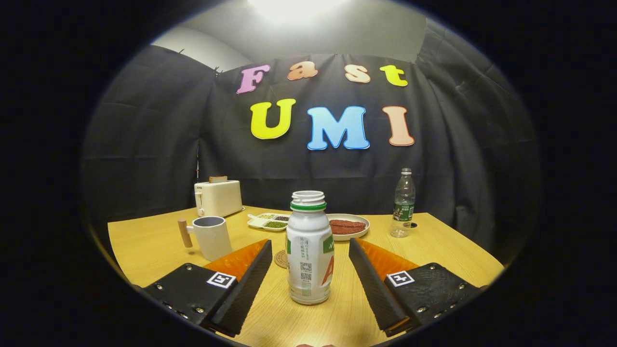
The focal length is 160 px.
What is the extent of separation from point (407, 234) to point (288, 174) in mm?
650

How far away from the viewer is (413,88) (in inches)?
26.88

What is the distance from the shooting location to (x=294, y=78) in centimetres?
82.8

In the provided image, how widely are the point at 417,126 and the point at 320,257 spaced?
3.037 feet

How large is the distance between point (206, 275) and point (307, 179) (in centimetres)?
76.5

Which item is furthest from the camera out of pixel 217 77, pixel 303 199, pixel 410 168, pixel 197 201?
pixel 217 77

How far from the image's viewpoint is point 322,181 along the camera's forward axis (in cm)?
80.9

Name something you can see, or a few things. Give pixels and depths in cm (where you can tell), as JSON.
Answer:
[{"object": "cup", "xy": [212, 237], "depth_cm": 24.7}, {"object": "bottle", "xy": [309, 250], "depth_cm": 14.4}, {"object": "coaster", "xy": [280, 259], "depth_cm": 30.1}, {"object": "table", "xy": [144, 246]}]

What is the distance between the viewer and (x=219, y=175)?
0.934 metres

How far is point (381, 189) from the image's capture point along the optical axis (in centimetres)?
75.6

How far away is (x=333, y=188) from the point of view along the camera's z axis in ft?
2.623

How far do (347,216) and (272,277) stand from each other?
1.220ft

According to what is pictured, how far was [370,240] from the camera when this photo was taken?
0.393 meters

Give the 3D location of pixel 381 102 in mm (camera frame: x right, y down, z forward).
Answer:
(403, -504, 739)

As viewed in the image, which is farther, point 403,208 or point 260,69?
point 260,69

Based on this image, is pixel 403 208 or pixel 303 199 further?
pixel 403 208

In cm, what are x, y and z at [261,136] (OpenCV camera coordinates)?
(-28.7, -29.0, 86.6)

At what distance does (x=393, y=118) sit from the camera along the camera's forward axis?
28.78 inches
